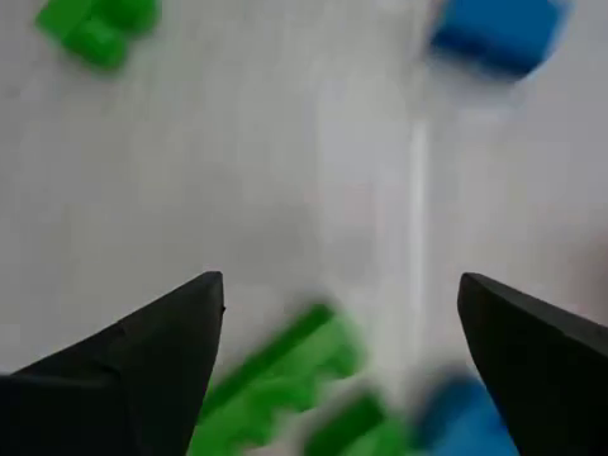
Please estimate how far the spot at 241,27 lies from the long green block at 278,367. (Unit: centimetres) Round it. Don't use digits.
twenty-one centimetres
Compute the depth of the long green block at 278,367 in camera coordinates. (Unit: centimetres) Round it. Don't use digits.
twenty-three centimetres
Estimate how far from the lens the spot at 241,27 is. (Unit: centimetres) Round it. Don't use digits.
twenty-six centimetres
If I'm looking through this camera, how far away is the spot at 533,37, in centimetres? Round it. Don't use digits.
twenty-three centimetres
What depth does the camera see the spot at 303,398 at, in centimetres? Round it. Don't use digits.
twenty-four centimetres
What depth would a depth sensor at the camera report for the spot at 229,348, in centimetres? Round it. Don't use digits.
twenty-seven centimetres
